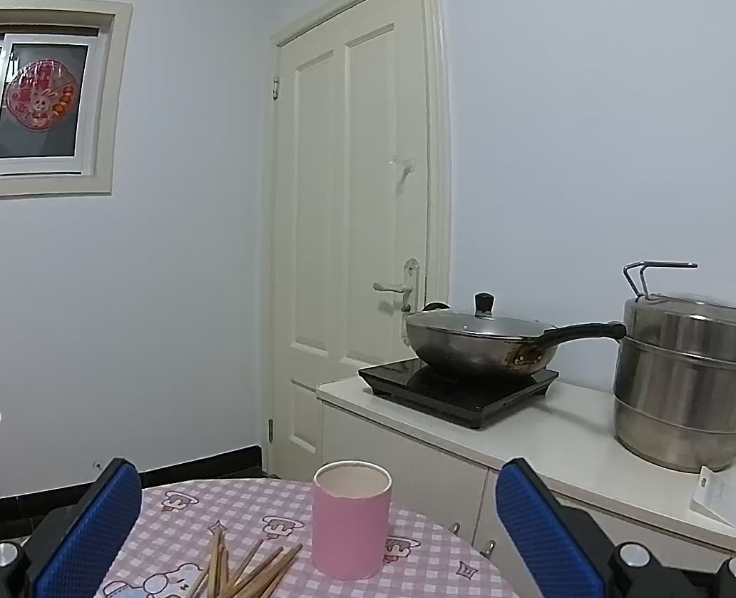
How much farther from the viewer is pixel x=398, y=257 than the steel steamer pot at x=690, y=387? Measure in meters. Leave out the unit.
0.9

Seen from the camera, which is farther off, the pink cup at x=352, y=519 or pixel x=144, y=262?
pixel x=144, y=262

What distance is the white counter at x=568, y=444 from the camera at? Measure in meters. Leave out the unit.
0.6

